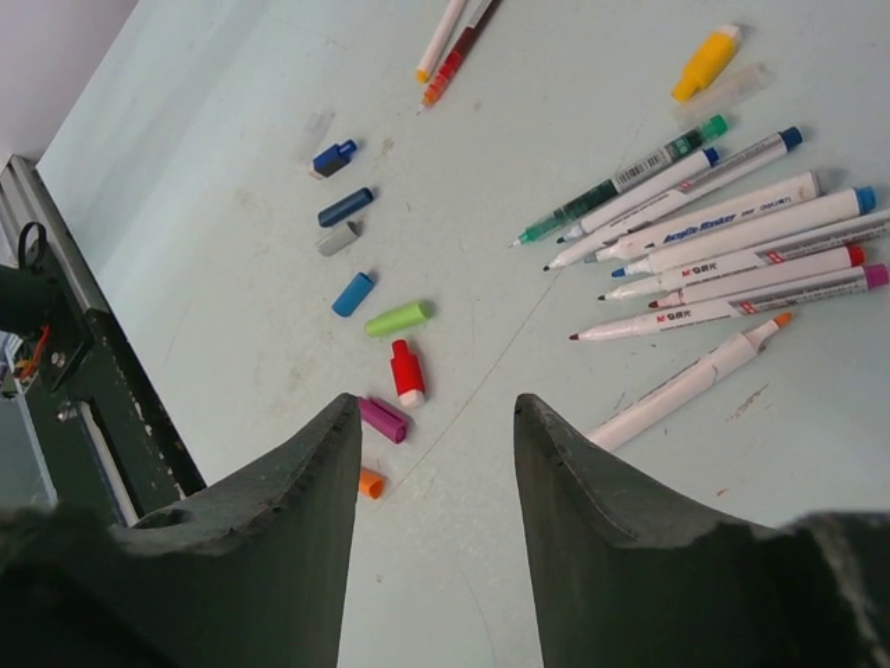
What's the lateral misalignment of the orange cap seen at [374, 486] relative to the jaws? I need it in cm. Left: 3.6 cm.
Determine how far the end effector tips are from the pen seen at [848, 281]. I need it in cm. ~19.6 cm.
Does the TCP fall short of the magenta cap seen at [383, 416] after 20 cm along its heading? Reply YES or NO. NO.
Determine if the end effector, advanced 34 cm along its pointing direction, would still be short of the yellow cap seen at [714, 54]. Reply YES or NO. NO.
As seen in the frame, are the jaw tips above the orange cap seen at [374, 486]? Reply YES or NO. YES.
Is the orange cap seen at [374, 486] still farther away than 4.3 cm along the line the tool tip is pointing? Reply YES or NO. YES.
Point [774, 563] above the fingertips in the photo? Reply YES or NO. NO.
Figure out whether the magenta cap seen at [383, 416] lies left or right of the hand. Left.
